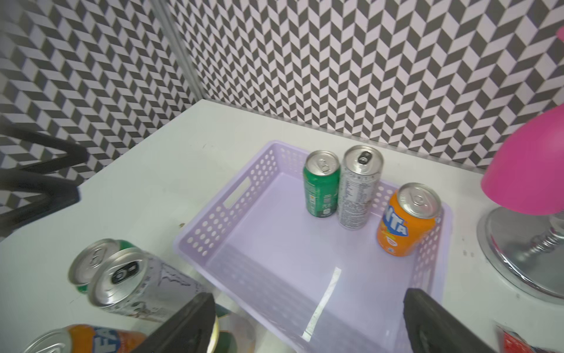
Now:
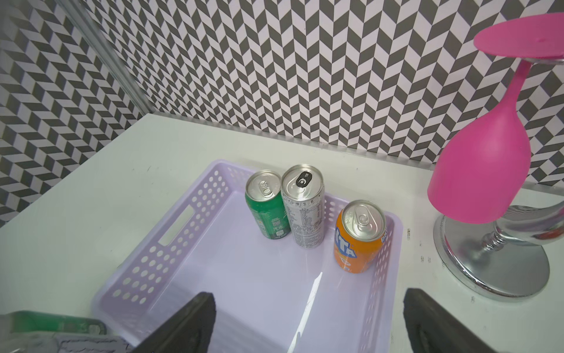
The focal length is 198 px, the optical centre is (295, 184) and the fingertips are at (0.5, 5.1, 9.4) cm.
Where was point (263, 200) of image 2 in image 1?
[322, 175]
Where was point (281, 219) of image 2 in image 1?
[332, 196]
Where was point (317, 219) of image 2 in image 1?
[370, 198]
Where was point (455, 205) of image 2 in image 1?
[511, 195]
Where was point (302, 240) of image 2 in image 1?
[348, 219]
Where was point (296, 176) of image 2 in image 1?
[357, 154]
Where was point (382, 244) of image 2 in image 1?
[433, 227]
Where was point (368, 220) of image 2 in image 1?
[423, 201]
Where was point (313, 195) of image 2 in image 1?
[373, 172]
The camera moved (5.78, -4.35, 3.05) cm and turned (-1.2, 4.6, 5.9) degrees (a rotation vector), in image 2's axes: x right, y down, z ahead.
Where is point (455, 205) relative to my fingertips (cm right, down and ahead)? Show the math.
Same point in image 1: (511, 195)
Lens distortion: small
Without the rotation = (511, 195) rotated by (1.2, -4.6, -5.9) degrees = (479, 170)
Disparity in y = 170 − 205 = -35 px
Pixels from centre = 170 − 184 = -14 px
Depth = (focal length × move down − pixels from centre × move ahead) / disparity = (198 × (-4.35) − (-14) × 3.05) / (-35) = (-861.3 − (-42.7)) / (-35) = -818.6 / (-35) = 23.4 cm
Right of the camera ≈ 18.9 cm
Down from the camera ≈ 2.3 cm
From the fingertips = (right, down, depth) − fingertips = (18.9, 2.3, 23.4) − (0.5, 5.1, 9.4) = (18.4, -2.8, 14.0) cm
Between the fingers? no
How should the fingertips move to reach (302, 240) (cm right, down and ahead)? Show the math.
Same point in image 1: (348, 219)
Lens distortion: small
Without the rotation = (348, 219) rotated by (1.2, -4.6, -5.9) degrees = (334, 209)
Disparity in x = 334 − 302 = 32 px
Pixels from centre = 334 − 295 = 39 px
Depth = (focal length × move right − pixels from centre × move ahead) / disparity = (198 × 5.78 − 39 × 3.05) / 32 = (1144.44 − 118.95) / 32 = 1025.49 / 32 = 32.0 cm
Right of the camera ≈ 1.1 cm
Down from the camera ≈ 8.5 cm
From the fingertips = (right, down, depth) − fingertips = (1.1, 8.5, 32.0) − (0.5, 5.1, 9.4) = (0.6, 3.4, 22.6) cm
Between the fingers? no
